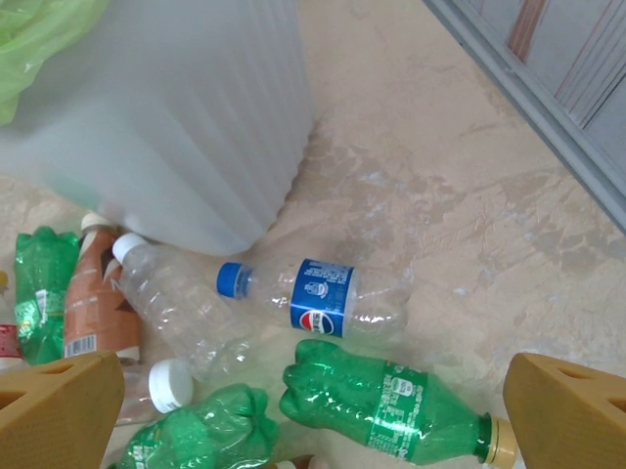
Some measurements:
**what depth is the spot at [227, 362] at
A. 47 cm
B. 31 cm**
B. 31 cm

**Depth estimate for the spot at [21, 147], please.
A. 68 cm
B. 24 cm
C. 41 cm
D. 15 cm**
D. 15 cm

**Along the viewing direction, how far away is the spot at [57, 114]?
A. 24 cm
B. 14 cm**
B. 14 cm

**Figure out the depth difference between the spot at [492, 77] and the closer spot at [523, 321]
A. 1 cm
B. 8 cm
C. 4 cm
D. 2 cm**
B. 8 cm

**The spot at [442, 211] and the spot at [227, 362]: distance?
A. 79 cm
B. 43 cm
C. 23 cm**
C. 23 cm

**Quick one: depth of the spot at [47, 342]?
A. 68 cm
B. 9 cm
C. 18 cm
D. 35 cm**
D. 35 cm

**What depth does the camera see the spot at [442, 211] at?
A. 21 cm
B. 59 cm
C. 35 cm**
C. 35 cm

